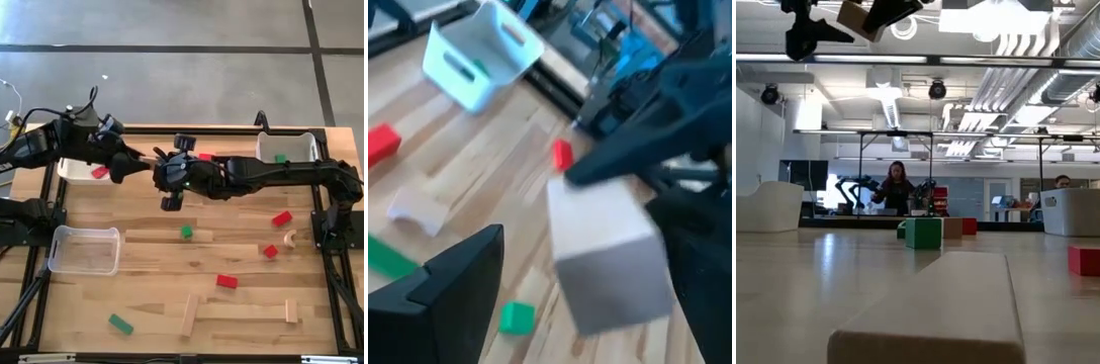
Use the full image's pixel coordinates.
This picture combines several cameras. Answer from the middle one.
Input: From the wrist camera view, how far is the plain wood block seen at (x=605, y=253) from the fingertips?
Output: Approx. 21 millimetres.
